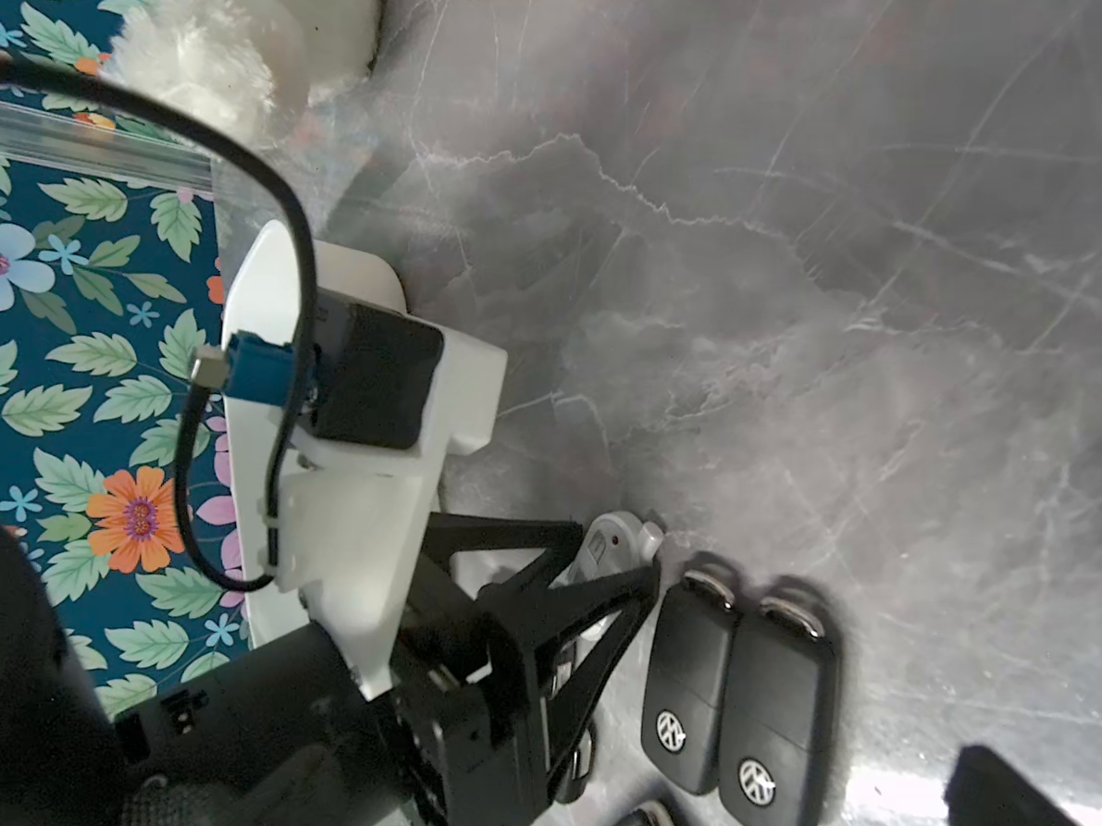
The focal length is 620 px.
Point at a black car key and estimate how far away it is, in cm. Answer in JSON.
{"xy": [780, 693], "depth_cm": 18.5}
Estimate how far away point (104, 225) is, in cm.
66.9
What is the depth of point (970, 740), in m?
0.162
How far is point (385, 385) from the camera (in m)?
0.151
